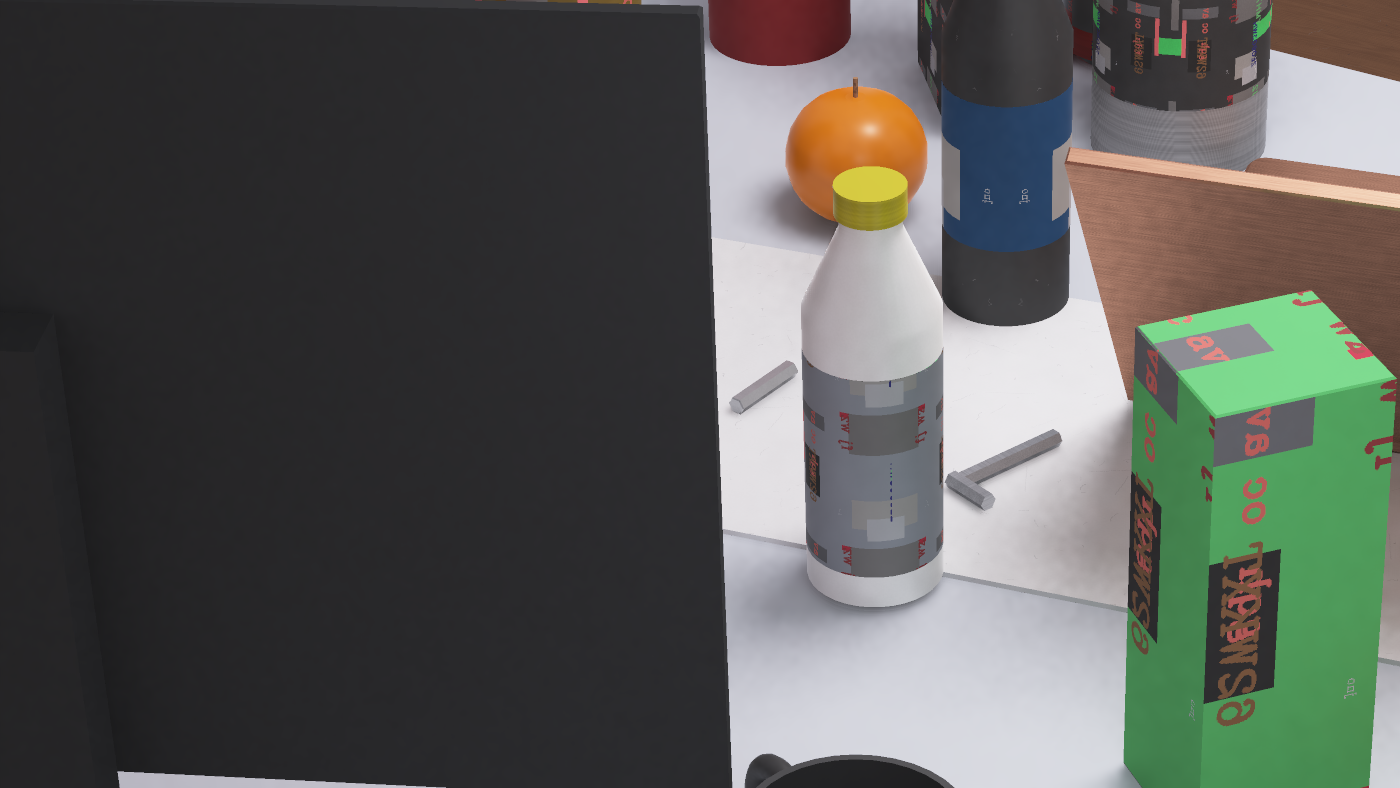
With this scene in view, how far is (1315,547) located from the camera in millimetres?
1435

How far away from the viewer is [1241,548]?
1424mm

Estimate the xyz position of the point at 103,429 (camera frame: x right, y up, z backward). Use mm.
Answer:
(-204, -12, -1346)

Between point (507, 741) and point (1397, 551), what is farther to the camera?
point (1397, 551)

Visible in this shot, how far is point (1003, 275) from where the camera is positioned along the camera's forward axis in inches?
71.70

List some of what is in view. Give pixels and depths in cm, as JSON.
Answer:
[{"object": "box", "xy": [1256, 548], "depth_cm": 142.6}]

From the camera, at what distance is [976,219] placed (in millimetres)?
1810

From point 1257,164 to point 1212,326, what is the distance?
50.9 cm

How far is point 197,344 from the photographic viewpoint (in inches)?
52.09

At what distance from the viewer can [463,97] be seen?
4.136 ft

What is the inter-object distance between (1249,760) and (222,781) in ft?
1.329

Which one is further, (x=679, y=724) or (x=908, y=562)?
(x=908, y=562)

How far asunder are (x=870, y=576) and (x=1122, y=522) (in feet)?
0.413

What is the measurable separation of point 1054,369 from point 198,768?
534mm

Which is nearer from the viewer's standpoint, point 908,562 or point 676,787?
point 676,787

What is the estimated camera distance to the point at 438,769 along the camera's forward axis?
1406mm

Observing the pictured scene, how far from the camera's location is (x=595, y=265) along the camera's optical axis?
1.287 metres

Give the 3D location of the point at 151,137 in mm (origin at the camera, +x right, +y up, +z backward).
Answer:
(-179, 84, -1283)
